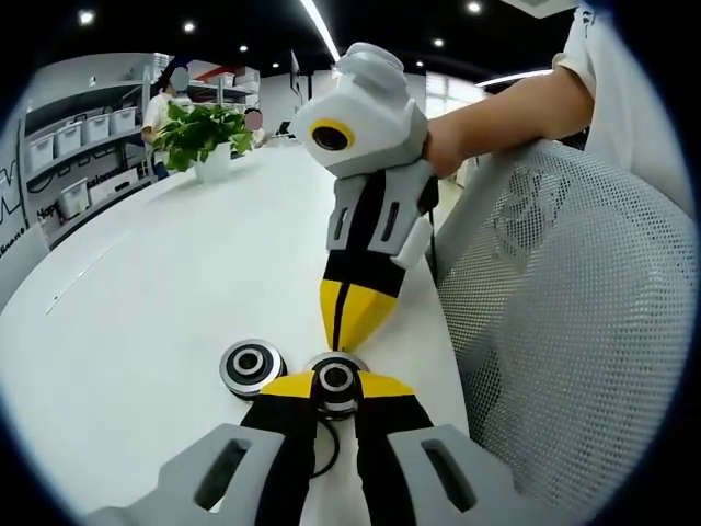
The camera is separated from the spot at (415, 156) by 12.7 cm.
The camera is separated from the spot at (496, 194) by 20.4 cm.
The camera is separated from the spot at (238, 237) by 30.6 cm.
